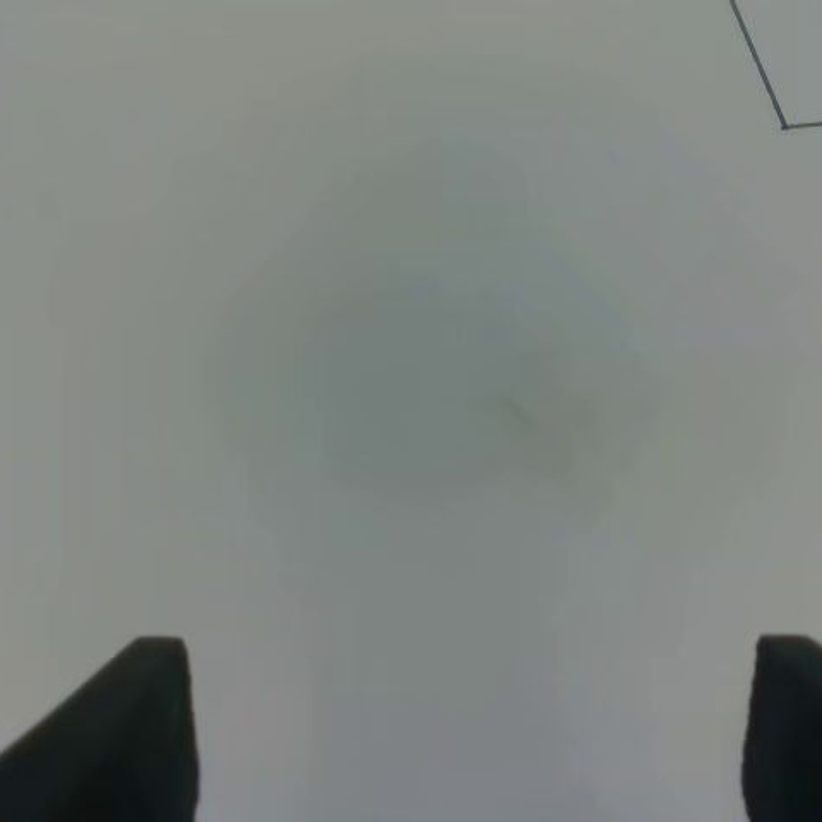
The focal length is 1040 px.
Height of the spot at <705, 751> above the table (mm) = 0
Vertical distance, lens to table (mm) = 338
